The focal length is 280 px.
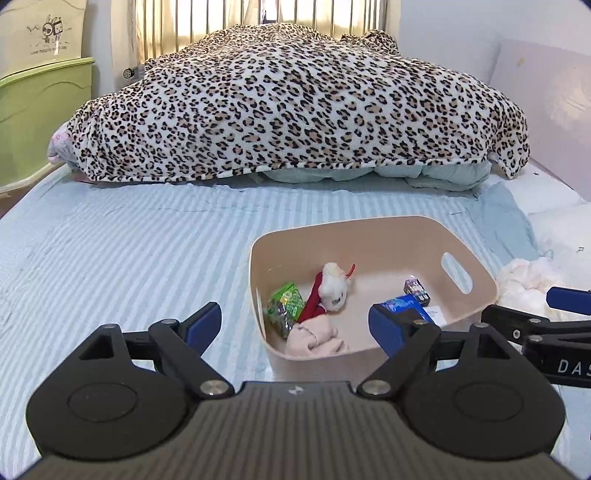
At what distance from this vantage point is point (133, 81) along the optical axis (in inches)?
42.82

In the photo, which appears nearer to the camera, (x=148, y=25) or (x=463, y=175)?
(x=463, y=175)

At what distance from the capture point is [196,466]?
35mm

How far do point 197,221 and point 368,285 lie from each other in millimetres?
371

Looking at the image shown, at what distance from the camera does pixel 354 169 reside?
2.323 feet

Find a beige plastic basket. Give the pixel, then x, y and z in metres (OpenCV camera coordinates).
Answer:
(477, 273), at (0.245, 0.044, 0.316)

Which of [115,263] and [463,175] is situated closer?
[115,263]

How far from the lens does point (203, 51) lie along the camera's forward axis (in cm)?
103.1

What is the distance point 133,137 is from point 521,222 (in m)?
1.057

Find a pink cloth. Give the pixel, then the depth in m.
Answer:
(316, 334), 0.285 m

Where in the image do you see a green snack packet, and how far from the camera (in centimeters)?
(286,305), 38.4 centimeters

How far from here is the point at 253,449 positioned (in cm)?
4.1

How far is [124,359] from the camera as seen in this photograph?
0.066m

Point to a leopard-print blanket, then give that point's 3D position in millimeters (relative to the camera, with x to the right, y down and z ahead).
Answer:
[296, 111], at (-1, -295, 580)

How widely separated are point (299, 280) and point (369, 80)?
0.498 meters

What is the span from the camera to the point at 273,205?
62.0 cm

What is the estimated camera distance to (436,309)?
386 mm

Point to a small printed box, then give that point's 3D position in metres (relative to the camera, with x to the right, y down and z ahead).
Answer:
[416,295], at (0.185, 0.084, 0.392)

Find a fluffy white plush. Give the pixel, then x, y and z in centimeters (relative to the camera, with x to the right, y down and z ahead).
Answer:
(528,281), at (36.2, 6.2, 31.4)

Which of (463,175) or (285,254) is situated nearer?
(285,254)

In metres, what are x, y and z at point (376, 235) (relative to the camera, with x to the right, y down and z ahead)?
(0.123, -0.009, 0.411)

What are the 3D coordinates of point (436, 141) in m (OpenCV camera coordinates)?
(0.351, -0.251, 0.596)

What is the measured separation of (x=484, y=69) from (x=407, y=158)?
101.1 centimetres
